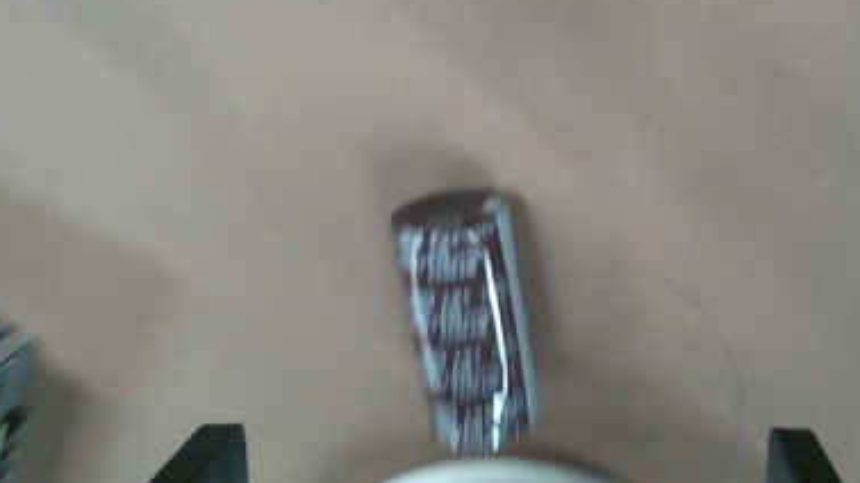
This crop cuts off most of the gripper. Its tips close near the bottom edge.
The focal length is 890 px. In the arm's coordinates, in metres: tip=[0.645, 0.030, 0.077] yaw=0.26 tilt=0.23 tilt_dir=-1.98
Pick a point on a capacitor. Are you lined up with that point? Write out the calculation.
Capacitor: pixel (465, 315)
Going straight down, the gripper lands at: (566, 291)
Gap right in the picture ≈ -0.022 m
Gap up in the picture ≈ 0.005 m (as if seen from straight overhead; perspective puts the point's pixel below the landing spot)
Picture right, in the arm's axes = (cos(yaw), sin(yaw)) = (cos(0.26), sin(0.26)) = (0.966, 0.257)
Picture up, in the arm's axes = (-sin(yaw), cos(yaw)) = (-0.257, 0.966)
Move = gap right × picture right + gap up × picture up = -0.022 × (0.966, 0.257) + 0.005 × (-0.257, 0.966) = (-0.023, -0.001) m
Target = tip + move = (0.645, 0.030) + (-0.023, -0.001) = (0.622, 0.029) m
Distance to move = √((-0.023)² + (-0.001)²) = 0.023 m
Lined up (within 0.02 m)? 0.023 ≥ 0.02, so no
